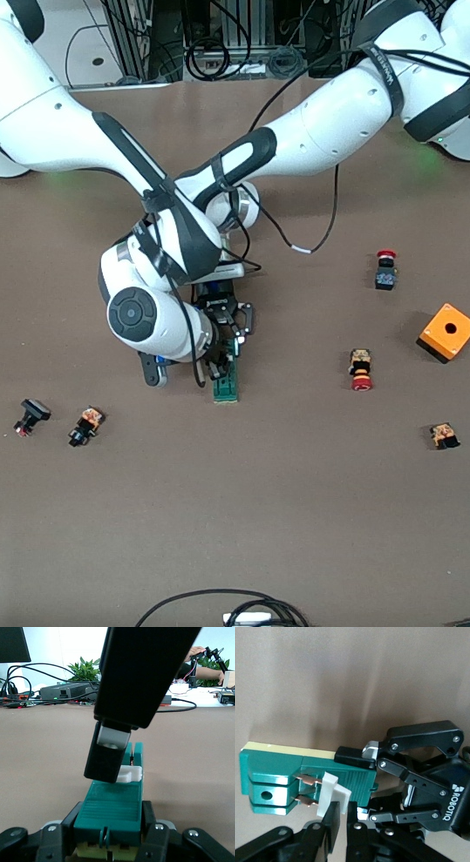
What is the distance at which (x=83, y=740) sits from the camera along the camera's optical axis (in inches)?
13.71

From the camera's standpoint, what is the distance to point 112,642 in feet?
0.299

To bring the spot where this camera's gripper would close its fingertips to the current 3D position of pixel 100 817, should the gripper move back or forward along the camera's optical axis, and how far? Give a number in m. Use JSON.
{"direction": "back", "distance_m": 0.038}

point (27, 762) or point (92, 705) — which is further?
point (92, 705)

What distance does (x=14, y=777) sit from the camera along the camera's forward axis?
24.1 cm

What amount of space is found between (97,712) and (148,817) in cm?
7.8

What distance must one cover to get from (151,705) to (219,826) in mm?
120

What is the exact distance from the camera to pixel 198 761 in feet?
0.838

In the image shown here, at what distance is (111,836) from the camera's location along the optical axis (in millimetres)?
118

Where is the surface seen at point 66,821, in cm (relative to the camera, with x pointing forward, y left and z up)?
(12.6, 3.3, -5.1)

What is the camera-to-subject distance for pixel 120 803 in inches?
5.40

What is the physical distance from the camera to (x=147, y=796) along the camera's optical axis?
19.4 cm

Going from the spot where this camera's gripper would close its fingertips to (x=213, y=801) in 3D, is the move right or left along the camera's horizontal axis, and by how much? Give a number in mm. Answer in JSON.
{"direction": "right", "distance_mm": 94}

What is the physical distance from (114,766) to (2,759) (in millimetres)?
228

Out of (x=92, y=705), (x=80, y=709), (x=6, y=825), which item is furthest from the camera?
(x=92, y=705)

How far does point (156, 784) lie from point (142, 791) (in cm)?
6.6

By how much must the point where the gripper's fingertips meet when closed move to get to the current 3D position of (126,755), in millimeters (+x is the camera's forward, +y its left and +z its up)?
(13, -8, 54)

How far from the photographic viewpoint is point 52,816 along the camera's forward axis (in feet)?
0.574

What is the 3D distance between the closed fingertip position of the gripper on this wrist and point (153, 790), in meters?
0.055

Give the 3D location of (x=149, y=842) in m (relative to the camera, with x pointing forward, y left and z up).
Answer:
(0.095, -0.016, -0.050)

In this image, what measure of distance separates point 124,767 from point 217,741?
236mm

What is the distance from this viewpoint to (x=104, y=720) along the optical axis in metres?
0.120

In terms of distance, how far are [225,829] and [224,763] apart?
121mm

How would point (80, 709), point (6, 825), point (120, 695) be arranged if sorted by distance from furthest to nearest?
point (80, 709) → point (6, 825) → point (120, 695)

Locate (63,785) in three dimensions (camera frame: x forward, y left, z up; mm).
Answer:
(219, 61, -47)

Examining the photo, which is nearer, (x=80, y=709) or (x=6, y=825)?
(x=6, y=825)

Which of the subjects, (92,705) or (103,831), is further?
(92,705)
